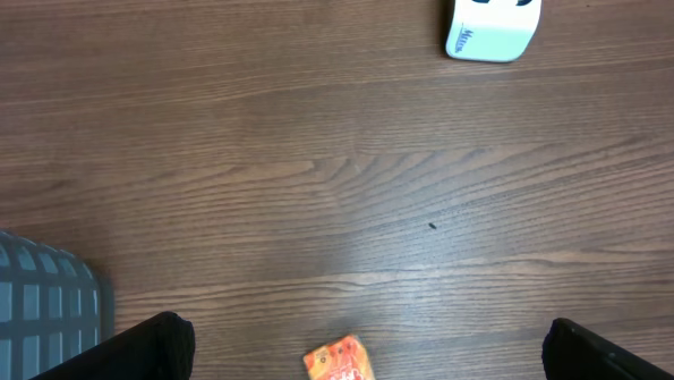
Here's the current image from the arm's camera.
[INFO] finger-to-orange packet gap (cm): 25.1
[INFO] finger-to-grey basket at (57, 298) gap (cm): 27.6
